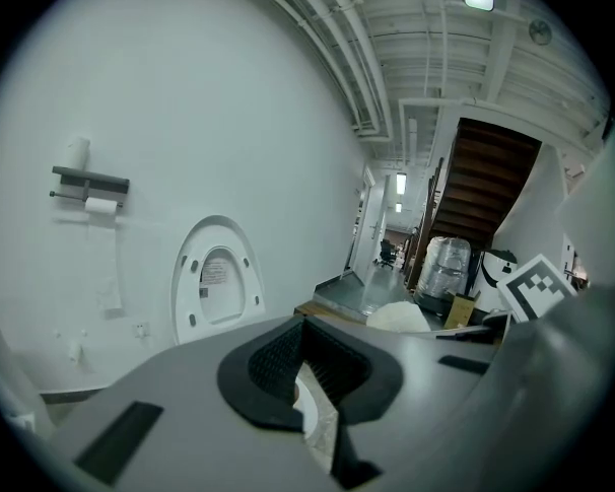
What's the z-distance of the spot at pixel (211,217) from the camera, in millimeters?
515 mm

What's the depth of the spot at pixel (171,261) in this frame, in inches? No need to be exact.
21 in

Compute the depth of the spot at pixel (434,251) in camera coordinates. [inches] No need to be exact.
72 in

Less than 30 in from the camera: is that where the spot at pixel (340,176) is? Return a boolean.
false

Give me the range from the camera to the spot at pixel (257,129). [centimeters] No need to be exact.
70 cm

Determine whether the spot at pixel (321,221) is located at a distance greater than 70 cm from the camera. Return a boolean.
true

